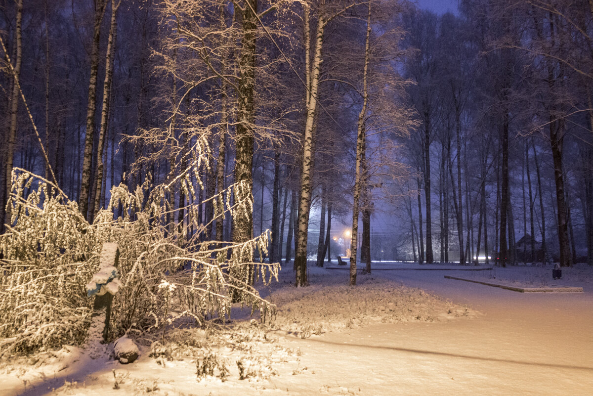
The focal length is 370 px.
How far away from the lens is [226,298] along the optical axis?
497cm

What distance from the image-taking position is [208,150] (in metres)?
5.59

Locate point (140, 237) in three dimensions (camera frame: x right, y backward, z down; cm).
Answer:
(-212, -510, 53)

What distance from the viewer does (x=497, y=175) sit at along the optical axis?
28359 millimetres

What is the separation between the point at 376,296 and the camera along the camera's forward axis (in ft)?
33.7

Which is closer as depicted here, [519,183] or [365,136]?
[365,136]

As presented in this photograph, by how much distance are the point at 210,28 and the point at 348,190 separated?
10219mm

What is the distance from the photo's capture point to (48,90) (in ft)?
66.8

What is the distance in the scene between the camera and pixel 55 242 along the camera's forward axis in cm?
480

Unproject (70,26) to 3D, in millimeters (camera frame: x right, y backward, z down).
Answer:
(-16598, -27531, -12589)

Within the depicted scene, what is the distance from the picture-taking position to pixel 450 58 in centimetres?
2856

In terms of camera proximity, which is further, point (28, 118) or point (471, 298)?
point (28, 118)

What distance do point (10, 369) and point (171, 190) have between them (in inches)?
113

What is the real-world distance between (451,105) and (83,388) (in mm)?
31758

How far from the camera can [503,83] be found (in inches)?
933

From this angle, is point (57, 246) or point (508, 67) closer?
point (57, 246)

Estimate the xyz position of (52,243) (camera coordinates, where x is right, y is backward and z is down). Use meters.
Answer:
(-3.10, -4.76, 0.58)

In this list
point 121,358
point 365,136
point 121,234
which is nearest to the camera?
point 121,358

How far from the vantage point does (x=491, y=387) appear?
13.1 feet

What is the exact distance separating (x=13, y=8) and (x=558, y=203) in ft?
103

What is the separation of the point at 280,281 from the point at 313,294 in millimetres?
5363

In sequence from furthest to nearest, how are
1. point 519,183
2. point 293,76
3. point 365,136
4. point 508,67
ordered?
point 519,183, point 508,67, point 293,76, point 365,136

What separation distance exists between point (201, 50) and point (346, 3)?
689 centimetres
